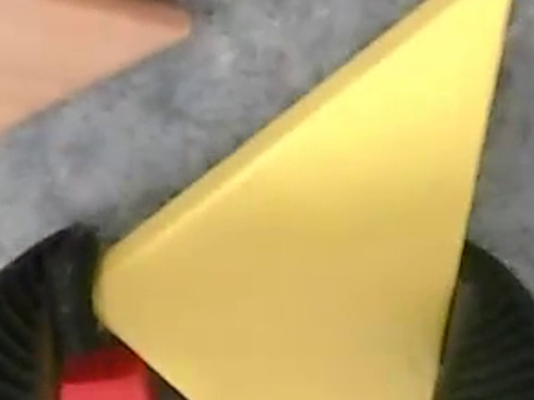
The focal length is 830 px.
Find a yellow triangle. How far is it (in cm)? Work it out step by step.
Position in the image: (284, 293)
Endpoints: (172, 203), (457, 261)
Size in the image = √((457 - 172)² + (261 - 203)²) = 291 px
Physical size ≈ 4.0 cm
Depth = focal length · physical size / size in the image = 830 · 4.0 / 291 = 11.4 cm
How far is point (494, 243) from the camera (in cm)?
11.5
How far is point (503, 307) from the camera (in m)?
0.106
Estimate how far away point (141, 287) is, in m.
0.115
